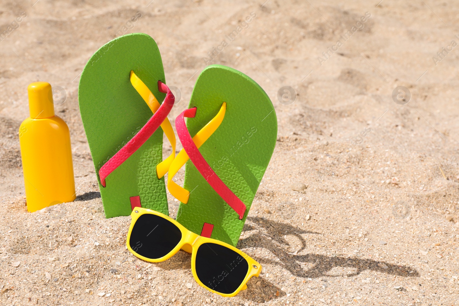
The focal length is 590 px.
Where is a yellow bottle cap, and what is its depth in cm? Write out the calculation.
Position in the image: (40, 100)
Edge pixels: (38, 81), (42, 118)
Apparent size = √((42 − 38)² + (118 − 81)²) = 37 px
Physical size ≈ 4.2 cm
Depth = focal length × physical size ÷ apparent size = 590 × 4.2 ÷ 37 = 67.0 cm
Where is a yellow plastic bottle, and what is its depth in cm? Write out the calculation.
Position in the image: (46, 152)
Edge pixels: (39, 81), (49, 205)
Apparent size = √((49 − 39)² + (205 − 81)²) = 124 px
Physical size ≈ 14.5 cm
Depth = focal length × physical size ÷ apparent size = 590 × 14.5 ÷ 124 = 69.0 cm
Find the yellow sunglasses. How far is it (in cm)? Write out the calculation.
Position in the image: (203, 249)
Edge pixels: (131, 224), (257, 276)
Apparent size = √((257 − 131)² + (276 − 224)²) = 136 px
Physical size ≈ 14.1 cm
Depth = focal length × physical size ÷ apparent size = 590 × 14.1 ÷ 136 = 61.2 cm
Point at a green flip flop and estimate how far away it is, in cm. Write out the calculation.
Position in the image: (126, 122)
Edge pixels: (120, 37), (130, 213)
Apparent size = √((130 − 120)² + (213 − 37)²) = 176 px
Physical size ≈ 20.1 cm
Depth = focal length × physical size ÷ apparent size = 590 × 20.1 ÷ 176 = 67.4 cm
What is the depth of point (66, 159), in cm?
70.0
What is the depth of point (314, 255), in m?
0.676
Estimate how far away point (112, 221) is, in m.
0.672
